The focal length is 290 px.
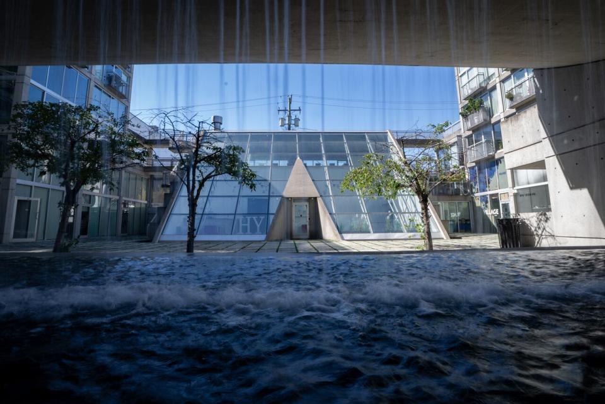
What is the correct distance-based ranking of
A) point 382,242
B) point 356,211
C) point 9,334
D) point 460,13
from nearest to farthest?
1. point 9,334
2. point 460,13
3. point 382,242
4. point 356,211

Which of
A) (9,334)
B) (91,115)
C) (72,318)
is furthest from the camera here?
(91,115)

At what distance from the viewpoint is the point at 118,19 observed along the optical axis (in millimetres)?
4848

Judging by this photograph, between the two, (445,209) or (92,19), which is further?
(445,209)

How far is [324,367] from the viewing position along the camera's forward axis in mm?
1668

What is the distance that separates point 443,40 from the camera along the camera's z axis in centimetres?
551

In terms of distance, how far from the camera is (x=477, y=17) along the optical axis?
4852mm

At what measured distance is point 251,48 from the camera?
18.9ft

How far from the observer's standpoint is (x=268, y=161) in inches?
633

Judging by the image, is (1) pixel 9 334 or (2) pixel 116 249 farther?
(2) pixel 116 249

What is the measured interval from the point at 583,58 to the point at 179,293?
952 centimetres

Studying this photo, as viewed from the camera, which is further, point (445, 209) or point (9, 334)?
point (445, 209)

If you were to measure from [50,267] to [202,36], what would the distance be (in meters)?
4.98

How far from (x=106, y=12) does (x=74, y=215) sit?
1467 cm

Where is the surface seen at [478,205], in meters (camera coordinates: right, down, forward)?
(11.52, 0.23, 19.11)

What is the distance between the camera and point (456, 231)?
63.1 ft

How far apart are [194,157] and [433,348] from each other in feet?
25.9

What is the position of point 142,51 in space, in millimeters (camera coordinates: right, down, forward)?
(-3179, -2991, 5793)

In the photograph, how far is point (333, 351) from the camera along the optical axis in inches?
74.2

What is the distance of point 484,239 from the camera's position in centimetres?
1273

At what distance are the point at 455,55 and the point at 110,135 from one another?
9727 millimetres

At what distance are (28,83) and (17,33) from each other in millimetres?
10613

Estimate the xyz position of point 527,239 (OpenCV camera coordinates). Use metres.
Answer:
(6.95, 1.16, 9.00)
